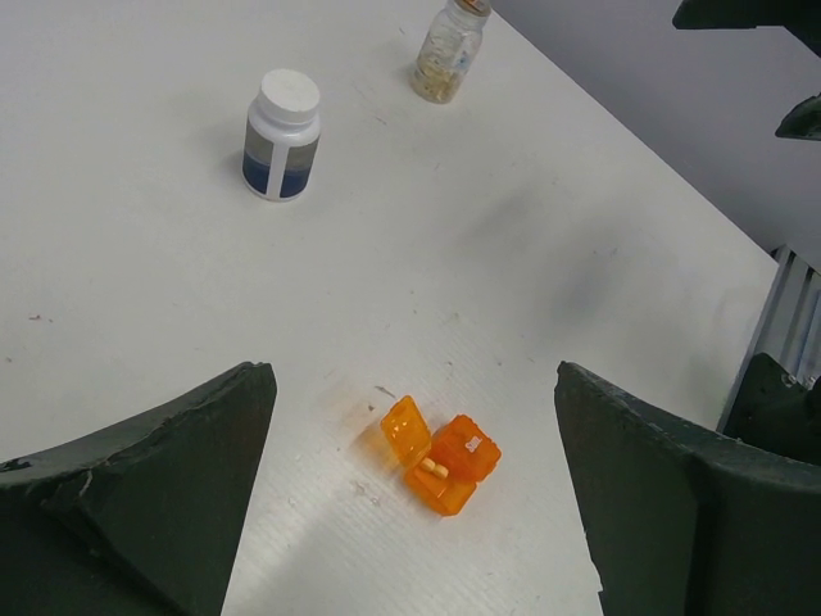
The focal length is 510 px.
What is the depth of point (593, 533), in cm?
11.5
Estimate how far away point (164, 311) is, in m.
0.32
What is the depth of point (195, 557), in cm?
10.0
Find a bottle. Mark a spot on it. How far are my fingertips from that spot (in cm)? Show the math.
Where the fingertips would meet: at (411, 374), depth ≈ 14.9 cm
Bottle: at (449, 51), depth ≈ 46.5 cm
Ahead = object depth - fingertip depth = 46.5 - 14.9 = 31.6 cm
Right of the fingertips ≈ 3.6 cm
Down from the fingertips ≈ -26.1 cm
Total distance = √(ahead² + right² + down²) = √(31.6² + 3.6² + (-26.1)²) = 41.1 cm
